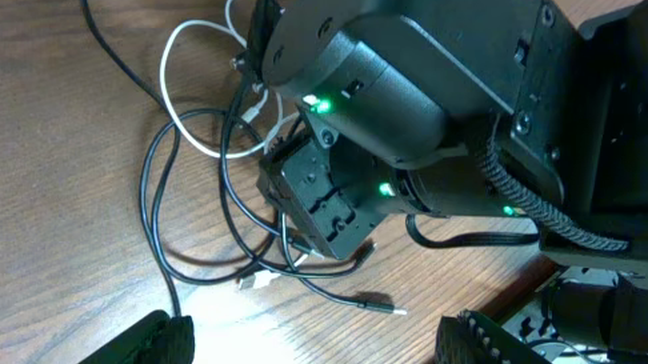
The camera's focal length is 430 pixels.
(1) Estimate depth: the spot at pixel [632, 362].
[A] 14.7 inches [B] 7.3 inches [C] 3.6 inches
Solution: A
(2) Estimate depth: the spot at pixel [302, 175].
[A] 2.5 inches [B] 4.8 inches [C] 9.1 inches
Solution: C
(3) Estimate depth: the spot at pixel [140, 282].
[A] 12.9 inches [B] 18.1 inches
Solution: A
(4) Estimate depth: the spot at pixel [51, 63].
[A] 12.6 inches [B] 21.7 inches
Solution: A
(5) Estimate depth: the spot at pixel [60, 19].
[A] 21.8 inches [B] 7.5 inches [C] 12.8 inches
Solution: C
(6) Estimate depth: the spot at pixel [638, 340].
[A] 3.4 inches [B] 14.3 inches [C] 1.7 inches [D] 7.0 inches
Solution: B
